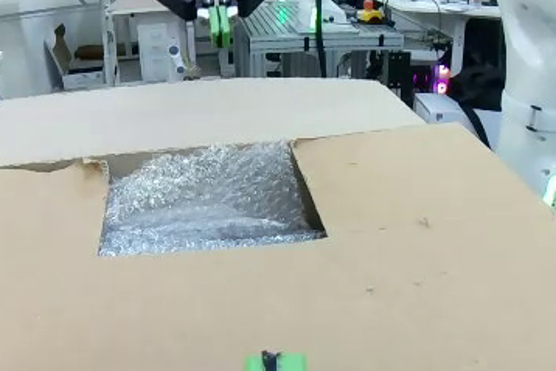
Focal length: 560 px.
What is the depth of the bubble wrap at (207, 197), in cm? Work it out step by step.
Actual size: about 10.5 cm
Endpoints: (107, 206), (302, 190)
Apparent size = sqrt((302 - 107)^2 + (206 - 190)^2) = 196 px
Depth = focal length * actual size / apparent size = 560 * 10.5 / 196 = 30.0 cm
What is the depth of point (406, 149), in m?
0.33
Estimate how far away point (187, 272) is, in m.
0.23
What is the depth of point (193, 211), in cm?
28.9
